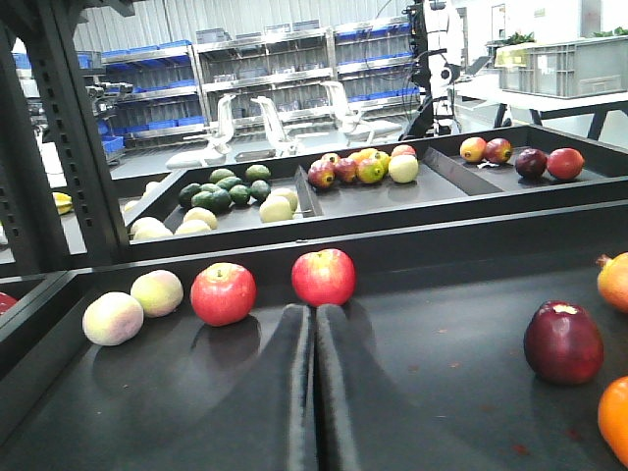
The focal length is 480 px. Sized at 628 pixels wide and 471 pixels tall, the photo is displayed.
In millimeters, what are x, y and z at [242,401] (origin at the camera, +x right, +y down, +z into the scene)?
(-11, 28, 75)

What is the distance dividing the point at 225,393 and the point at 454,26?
2074 mm

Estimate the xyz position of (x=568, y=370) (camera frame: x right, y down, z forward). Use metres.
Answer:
(0.259, 0.150, 0.494)

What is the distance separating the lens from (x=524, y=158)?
122.7 cm

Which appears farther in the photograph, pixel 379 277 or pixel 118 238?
pixel 118 238

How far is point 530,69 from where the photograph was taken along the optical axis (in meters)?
2.24

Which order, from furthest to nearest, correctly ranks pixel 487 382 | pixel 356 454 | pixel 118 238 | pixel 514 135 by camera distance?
pixel 514 135 > pixel 118 238 > pixel 487 382 > pixel 356 454

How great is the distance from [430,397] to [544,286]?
311 millimetres

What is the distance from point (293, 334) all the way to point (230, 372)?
56.9 centimetres

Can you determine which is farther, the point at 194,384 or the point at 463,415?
the point at 194,384

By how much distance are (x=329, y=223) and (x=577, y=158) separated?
64.5 centimetres

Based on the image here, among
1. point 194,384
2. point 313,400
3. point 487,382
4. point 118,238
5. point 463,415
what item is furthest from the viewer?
point 118,238

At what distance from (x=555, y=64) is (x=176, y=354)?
78.85 inches

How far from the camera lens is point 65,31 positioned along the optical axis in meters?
0.80

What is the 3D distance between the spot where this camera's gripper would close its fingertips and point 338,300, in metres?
0.62

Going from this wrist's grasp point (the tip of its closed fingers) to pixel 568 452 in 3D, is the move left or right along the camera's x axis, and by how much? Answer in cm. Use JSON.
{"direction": "right", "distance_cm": 23.0}

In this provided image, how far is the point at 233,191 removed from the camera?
135.3 cm

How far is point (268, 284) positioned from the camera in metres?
0.85

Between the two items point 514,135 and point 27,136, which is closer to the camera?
point 27,136

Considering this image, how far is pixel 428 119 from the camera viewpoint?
245.8cm

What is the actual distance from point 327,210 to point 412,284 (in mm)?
455

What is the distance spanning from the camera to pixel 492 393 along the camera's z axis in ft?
1.72

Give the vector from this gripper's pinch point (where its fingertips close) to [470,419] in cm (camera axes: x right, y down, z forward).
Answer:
(16.0, 16.9, 37.3)

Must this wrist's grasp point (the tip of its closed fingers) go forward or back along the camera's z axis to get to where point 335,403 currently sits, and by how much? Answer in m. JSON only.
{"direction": "back", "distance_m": 0.044}

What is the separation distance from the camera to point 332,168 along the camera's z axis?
142.9 centimetres

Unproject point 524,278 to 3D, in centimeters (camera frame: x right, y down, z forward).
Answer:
(33.2, 8.8, 76.2)

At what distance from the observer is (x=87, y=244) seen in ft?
2.84
